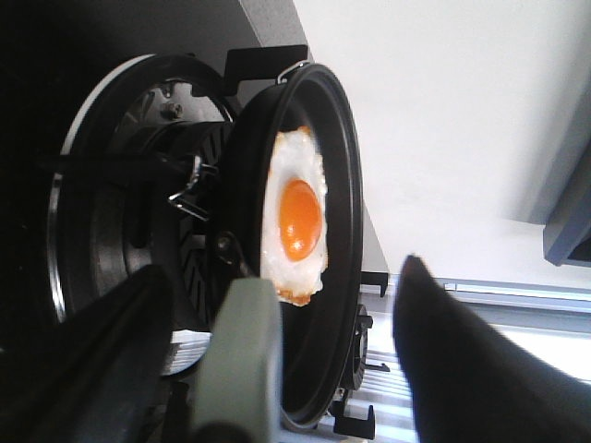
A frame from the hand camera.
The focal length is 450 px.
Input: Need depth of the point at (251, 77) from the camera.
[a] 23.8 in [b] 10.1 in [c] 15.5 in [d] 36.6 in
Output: b
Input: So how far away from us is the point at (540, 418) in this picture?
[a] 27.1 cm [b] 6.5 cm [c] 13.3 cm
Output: b
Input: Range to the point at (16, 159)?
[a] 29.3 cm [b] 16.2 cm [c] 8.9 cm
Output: b
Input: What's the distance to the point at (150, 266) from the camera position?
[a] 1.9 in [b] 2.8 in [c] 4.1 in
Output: c
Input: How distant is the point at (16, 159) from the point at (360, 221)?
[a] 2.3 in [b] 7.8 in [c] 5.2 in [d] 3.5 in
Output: b
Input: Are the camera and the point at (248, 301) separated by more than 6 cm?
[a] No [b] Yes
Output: b
